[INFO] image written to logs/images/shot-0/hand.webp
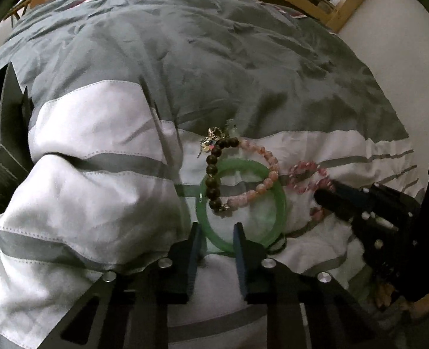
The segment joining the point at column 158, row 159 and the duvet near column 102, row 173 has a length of 0.033 m.
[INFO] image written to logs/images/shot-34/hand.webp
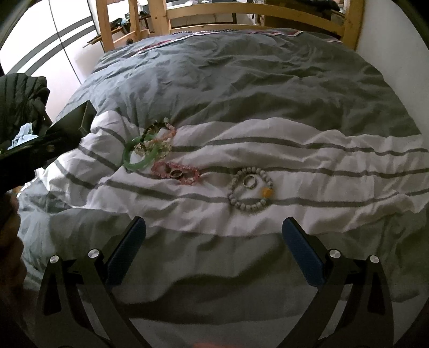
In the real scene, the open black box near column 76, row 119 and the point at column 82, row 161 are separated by 0.208 m, point to point.
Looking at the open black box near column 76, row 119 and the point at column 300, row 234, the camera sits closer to the point at column 300, row 234.
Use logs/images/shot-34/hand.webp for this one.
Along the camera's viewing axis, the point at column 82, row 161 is 0.206 m out.
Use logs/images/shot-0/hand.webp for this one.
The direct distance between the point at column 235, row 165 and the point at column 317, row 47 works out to 0.580 m.
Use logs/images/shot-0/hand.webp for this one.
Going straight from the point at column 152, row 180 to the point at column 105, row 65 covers 0.075 m.
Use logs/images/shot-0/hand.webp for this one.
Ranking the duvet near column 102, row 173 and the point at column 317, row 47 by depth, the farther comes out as the point at column 317, row 47.
